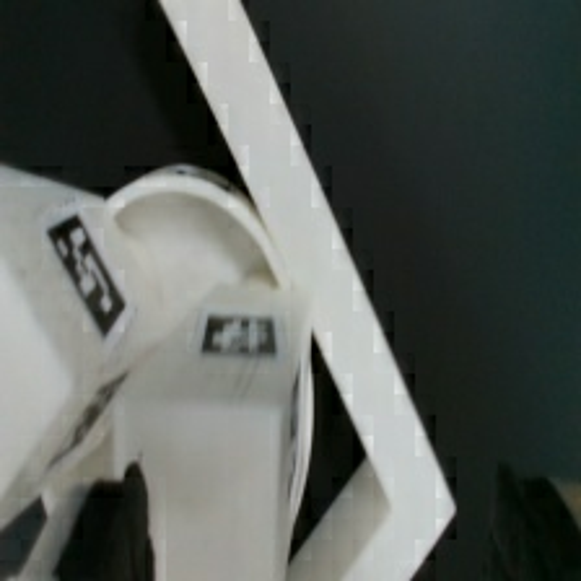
Between the spot at x=84, y=118 and the spot at x=491, y=486, which is at greater depth?
A) the spot at x=84, y=118 B) the spot at x=491, y=486
B) the spot at x=491, y=486

Between the spot at x=413, y=195 and the spot at x=94, y=348, which is at greater depth?
A) the spot at x=94, y=348 B) the spot at x=413, y=195
B) the spot at x=413, y=195

Between the spot at x=42, y=76 and the spot at x=42, y=258, which is at greater depth?
A) the spot at x=42, y=258 B) the spot at x=42, y=76
B) the spot at x=42, y=76

Looking at this photo, what's the depth of the spot at x=112, y=128?
A) 0.038 meters B) 0.079 meters C) 0.164 meters D) 0.018 meters
C) 0.164 meters

how far apart the spot at x=491, y=486 and the spot at x=94, y=348
A) 0.187 meters B) 0.358 meters
A) 0.187 meters

